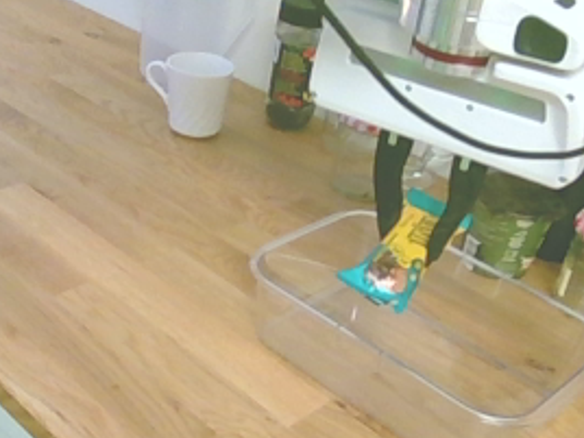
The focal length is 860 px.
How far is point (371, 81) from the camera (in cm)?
59.6
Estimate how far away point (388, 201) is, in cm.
64.1
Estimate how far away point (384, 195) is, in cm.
64.1
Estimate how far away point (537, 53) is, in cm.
50.5
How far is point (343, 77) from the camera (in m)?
0.608
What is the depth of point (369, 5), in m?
0.582
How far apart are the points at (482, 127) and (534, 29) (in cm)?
7.6
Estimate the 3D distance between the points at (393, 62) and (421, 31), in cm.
4.9
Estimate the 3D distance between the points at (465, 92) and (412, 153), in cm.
7.1
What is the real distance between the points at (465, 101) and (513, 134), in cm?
3.8
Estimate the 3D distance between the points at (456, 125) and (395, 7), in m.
0.089
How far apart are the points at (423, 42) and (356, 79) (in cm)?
6.2
